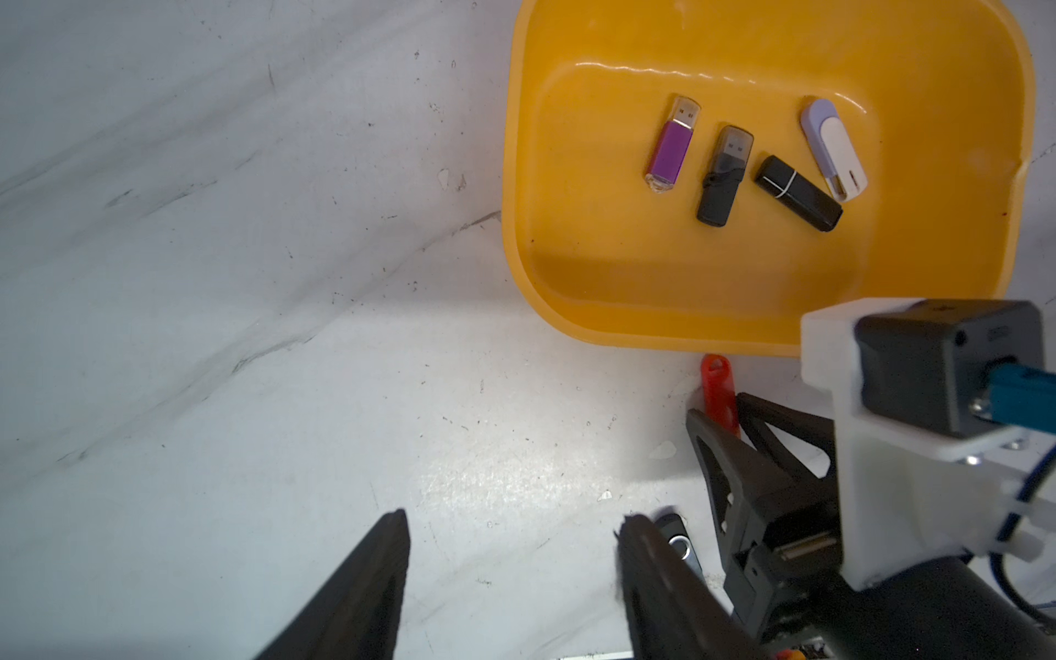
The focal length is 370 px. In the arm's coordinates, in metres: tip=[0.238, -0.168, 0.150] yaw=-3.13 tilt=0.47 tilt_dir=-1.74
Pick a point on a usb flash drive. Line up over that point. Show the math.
Usb flash drive: at (716, 394)
Going straight down, the gripper lands at: (500, 411)
Gap right in the image ≈ 0.134 m
Gap up in the image ≈ 0.008 m
Image right, in the arm's axes = (cos(yaw), sin(yaw)) = (cos(-3.13), sin(-3.13)) = (-1.000, -0.012)
Image up, in the arm's axes = (-sin(yaw), cos(yaw)) = (0.012, -1.000)
Move = gap right × image right + gap up × image up = 0.134 × (-1.000, -0.012) + 0.008 × (0.012, -1.000) = (-0.134, -0.010) m
Target = tip + move = (0.238, -0.168) + (-0.134, -0.010) = (0.104, -0.178) m
Distance to move = √((-0.134)² + (-0.010)²) = 0.134 m
Lined up to begin with (within 0.02 m)? 0.134 ≥ 0.02, so no
